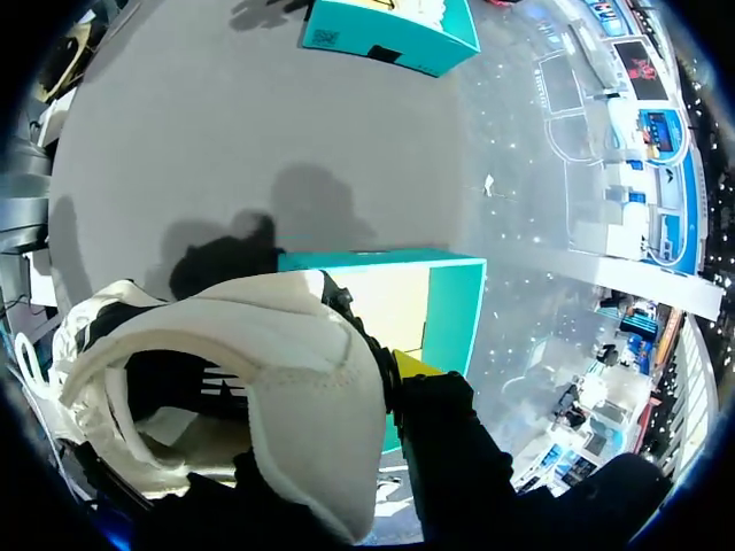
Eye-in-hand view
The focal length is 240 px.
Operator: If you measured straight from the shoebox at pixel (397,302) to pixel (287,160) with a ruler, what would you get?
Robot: about 321 mm
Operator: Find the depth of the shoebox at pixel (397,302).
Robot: about 459 mm
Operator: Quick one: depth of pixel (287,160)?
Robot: about 347 mm
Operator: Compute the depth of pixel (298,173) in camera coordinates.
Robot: about 357 mm
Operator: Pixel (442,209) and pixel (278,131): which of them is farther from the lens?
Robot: pixel (442,209)
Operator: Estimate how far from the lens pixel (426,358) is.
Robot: about 486 mm
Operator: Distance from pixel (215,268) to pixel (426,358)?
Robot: about 443 mm
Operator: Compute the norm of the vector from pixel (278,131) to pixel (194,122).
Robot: about 156 mm
